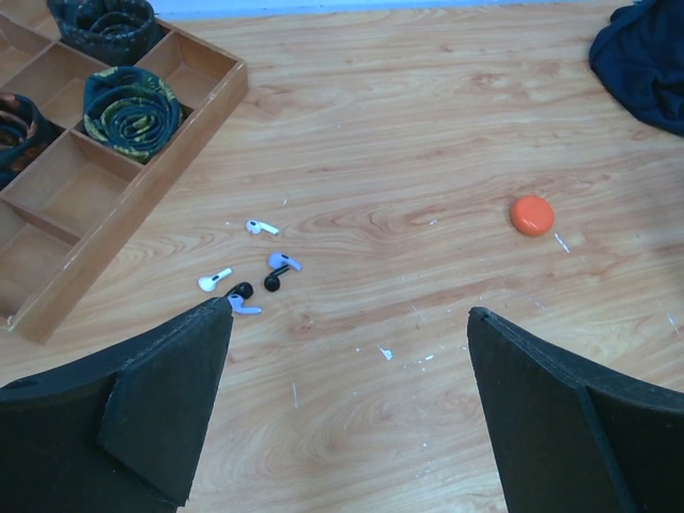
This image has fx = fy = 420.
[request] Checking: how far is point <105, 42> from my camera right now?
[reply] 40.9 cm
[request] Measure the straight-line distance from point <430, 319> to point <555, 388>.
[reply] 33.9 cm
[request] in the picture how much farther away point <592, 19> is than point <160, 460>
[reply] 58.2 cm
